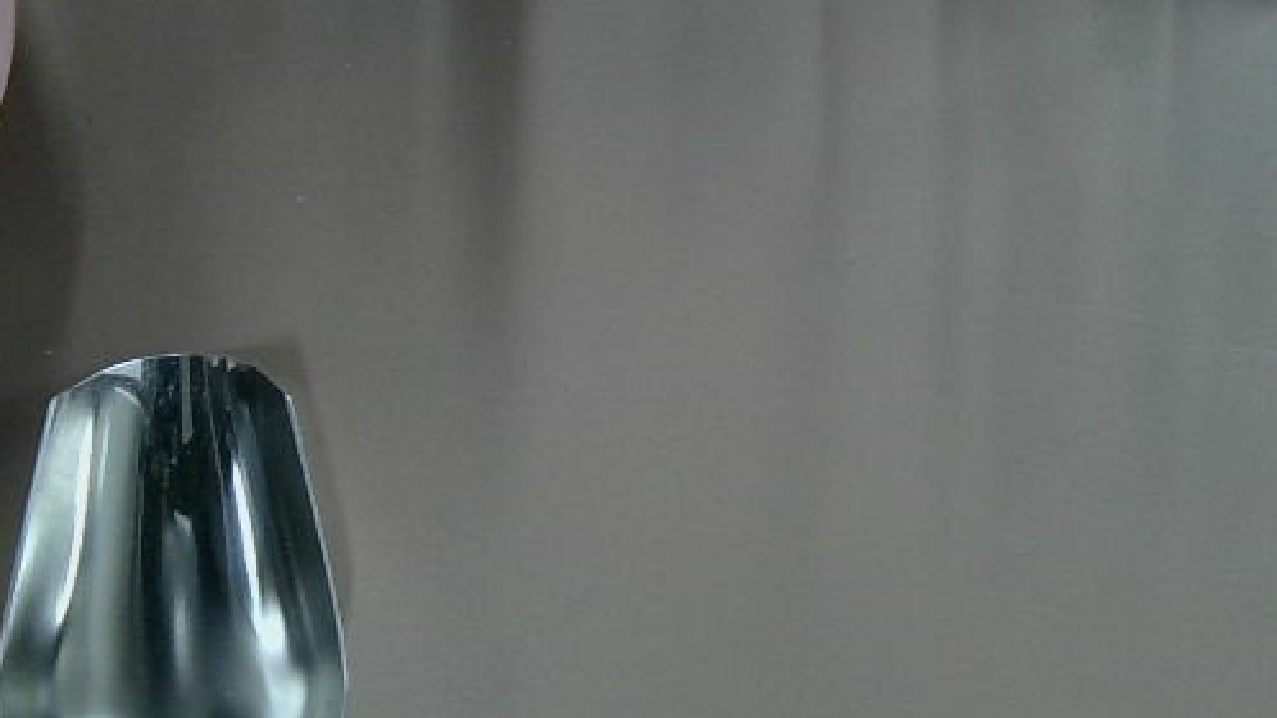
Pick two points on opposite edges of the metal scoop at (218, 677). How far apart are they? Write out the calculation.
Physical size ≈ 9.7 cm
Opposite edges: (1, 634), (343, 703)
Size in the image = √((343 - 1)² + (703 - 634)²) = 349 px
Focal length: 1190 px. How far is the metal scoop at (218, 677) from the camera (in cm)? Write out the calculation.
Depth = focal length × physical size / size in the image = 1190 × 9.7 / 349 = 33.1 cm
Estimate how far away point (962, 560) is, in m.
0.41
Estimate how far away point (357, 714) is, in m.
0.38
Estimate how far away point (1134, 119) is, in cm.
40.8
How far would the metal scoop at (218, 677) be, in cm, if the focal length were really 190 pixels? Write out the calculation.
Depth = focal length × physical size / size in the image = 190 × 9.7 / 349 = 5.3 cm
